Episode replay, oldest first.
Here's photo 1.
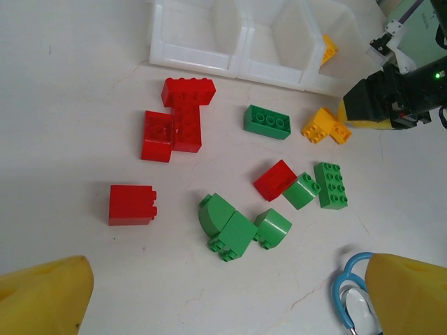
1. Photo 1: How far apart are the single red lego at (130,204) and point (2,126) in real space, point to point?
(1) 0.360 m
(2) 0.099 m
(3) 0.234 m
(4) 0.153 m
(4) 0.153 m
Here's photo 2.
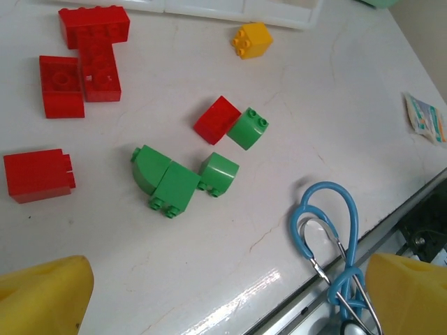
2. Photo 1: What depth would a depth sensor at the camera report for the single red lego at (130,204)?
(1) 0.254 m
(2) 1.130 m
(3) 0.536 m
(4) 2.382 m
(1) 0.254 m
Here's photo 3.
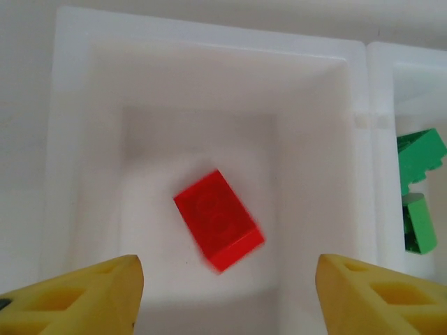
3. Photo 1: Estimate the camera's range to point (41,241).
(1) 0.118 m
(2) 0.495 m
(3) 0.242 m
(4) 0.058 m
(3) 0.242 m
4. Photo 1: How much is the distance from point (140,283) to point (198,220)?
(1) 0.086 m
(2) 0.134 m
(1) 0.086 m
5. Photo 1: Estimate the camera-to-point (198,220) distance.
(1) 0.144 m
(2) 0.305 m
(2) 0.305 m
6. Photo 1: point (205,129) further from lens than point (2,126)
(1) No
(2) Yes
(2) Yes
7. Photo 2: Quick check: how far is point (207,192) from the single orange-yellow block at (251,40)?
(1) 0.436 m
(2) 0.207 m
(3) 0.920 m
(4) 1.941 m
(2) 0.207 m
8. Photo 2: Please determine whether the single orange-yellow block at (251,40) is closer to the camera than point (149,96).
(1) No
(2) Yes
(1) No
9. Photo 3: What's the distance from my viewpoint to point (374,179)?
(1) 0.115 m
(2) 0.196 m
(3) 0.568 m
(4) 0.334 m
(1) 0.115 m
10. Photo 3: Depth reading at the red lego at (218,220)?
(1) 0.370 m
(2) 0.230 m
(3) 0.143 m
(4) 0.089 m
(3) 0.143 m
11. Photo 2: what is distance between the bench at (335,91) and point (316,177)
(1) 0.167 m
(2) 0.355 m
(1) 0.167 m
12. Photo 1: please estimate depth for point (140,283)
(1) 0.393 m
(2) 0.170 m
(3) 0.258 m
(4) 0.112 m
(3) 0.258 m
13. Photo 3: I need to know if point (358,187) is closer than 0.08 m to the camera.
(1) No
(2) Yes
(1) No
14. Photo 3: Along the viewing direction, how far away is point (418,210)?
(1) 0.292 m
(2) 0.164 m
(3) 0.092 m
(2) 0.164 m
